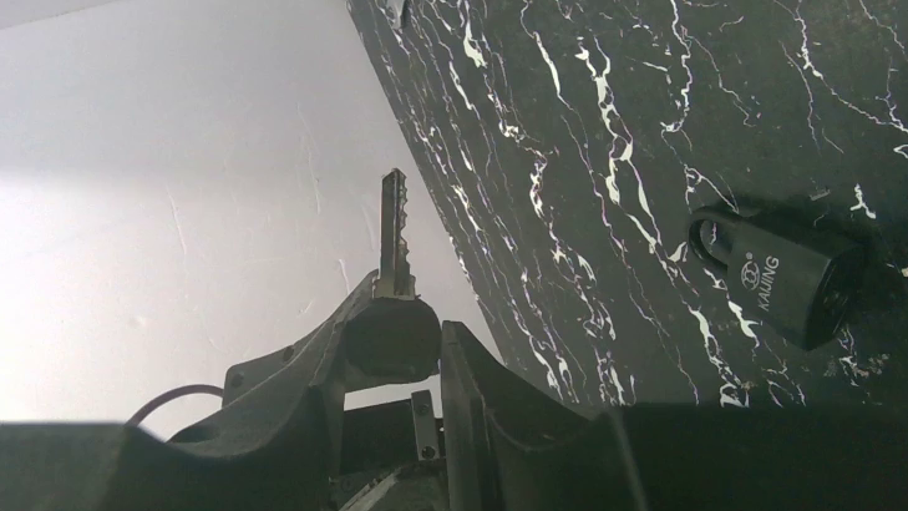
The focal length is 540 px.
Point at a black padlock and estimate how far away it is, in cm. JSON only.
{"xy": [794, 271], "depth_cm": 24.8}
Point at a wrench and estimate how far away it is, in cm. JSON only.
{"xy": [397, 0], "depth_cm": 58.3}
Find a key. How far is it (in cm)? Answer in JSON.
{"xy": [394, 284], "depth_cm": 14.1}
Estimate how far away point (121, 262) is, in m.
0.694
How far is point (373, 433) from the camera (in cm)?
24.9
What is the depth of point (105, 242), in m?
0.694
